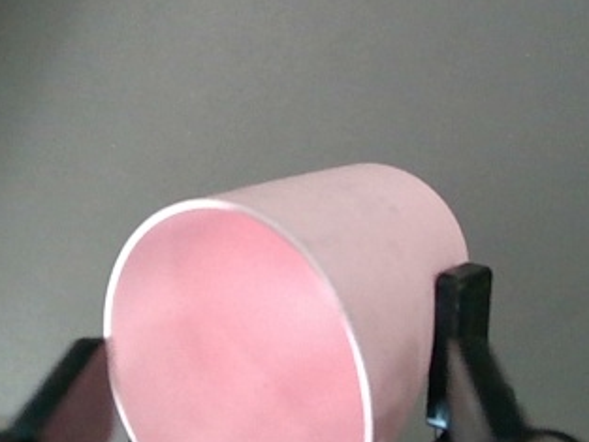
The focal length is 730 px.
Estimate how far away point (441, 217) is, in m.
0.190
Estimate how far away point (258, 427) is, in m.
0.186
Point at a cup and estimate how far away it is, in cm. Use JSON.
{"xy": [268, 309], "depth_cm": 20.1}
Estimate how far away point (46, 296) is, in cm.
81.1
